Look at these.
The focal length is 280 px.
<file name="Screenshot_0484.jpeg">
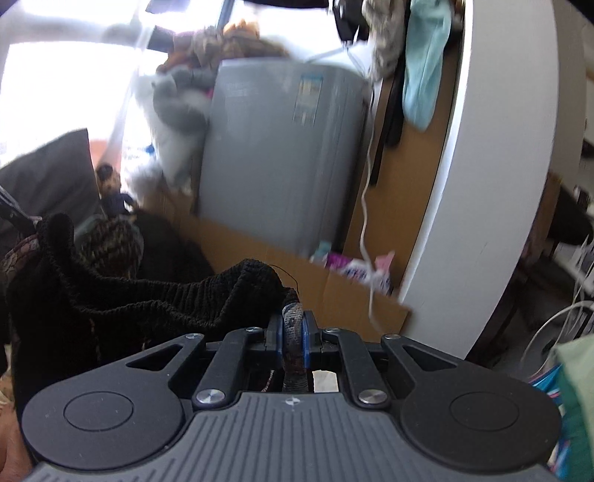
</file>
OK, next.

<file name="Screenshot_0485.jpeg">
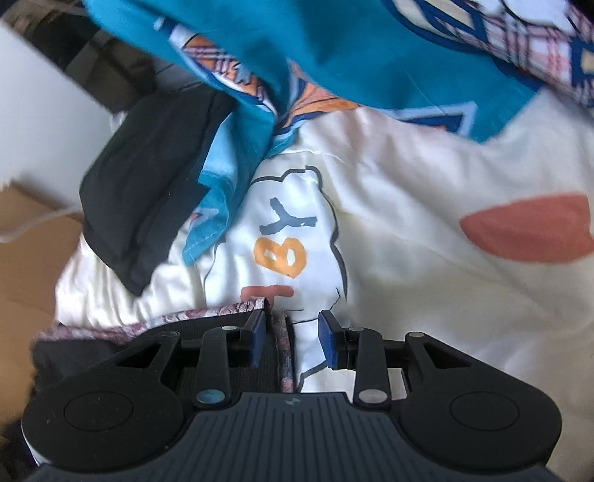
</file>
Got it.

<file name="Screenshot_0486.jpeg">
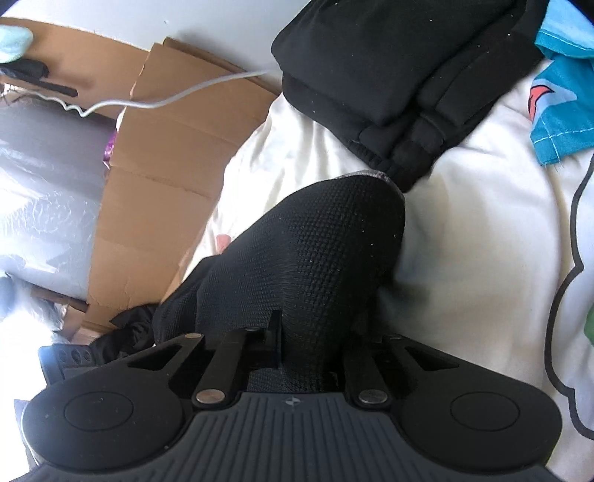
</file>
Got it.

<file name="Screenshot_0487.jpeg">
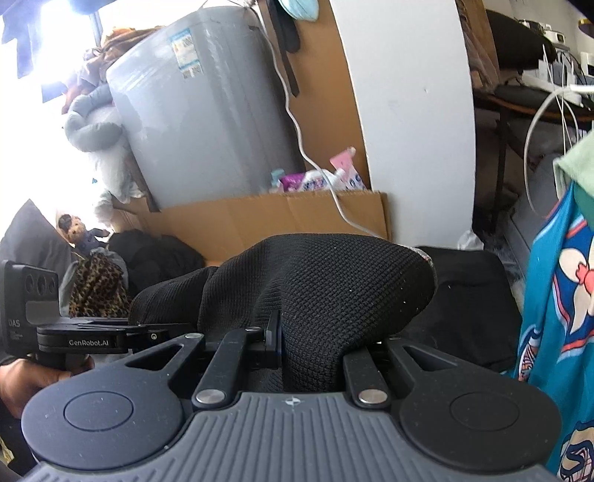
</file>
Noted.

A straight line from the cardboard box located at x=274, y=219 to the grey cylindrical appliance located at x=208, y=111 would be 0.354 m long.
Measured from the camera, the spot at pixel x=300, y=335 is 0.091 m away.
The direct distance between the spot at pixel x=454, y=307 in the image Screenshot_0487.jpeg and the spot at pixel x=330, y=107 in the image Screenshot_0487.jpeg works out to 0.678 m.
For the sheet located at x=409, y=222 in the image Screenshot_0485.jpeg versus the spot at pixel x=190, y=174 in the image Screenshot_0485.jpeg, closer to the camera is the sheet located at x=409, y=222 in the image Screenshot_0485.jpeg.
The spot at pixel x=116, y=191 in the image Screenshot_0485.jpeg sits 0.277 m from the camera.
